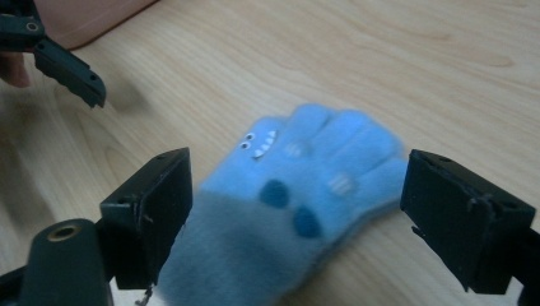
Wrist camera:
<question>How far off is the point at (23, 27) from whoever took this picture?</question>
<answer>about 14.2 cm</answer>
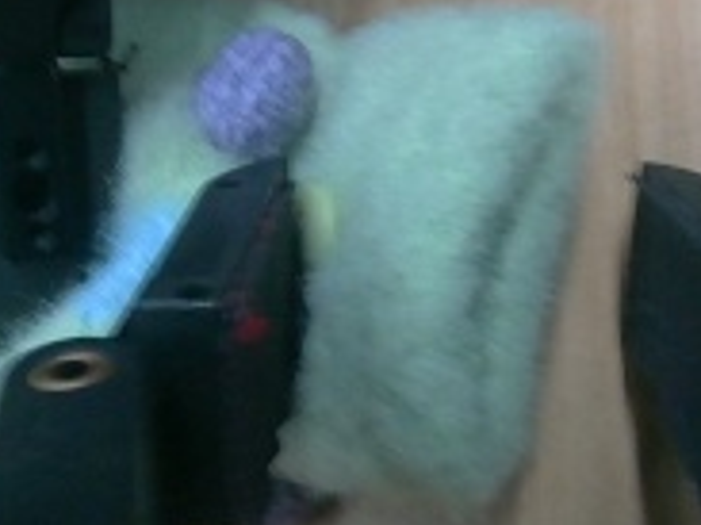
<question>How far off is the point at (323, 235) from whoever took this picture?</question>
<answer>about 9.6 cm</answer>
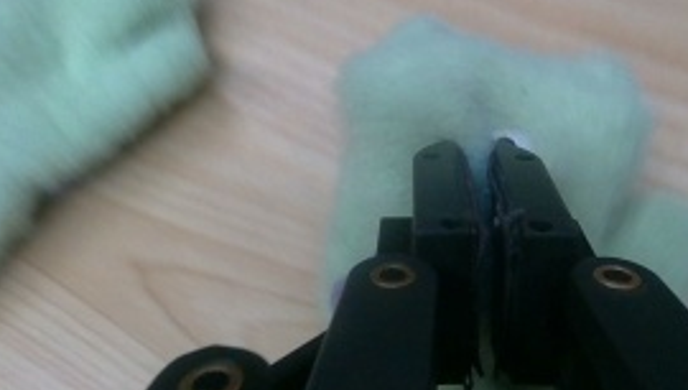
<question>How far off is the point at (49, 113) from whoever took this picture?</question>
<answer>about 13.8 cm</answer>
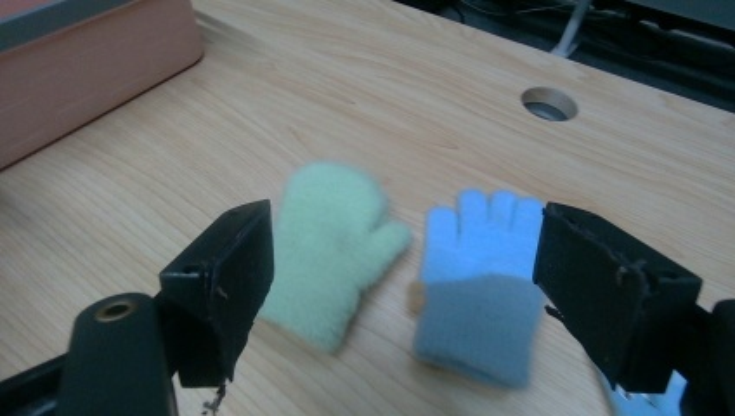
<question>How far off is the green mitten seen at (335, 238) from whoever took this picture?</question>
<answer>about 21.7 cm</answer>
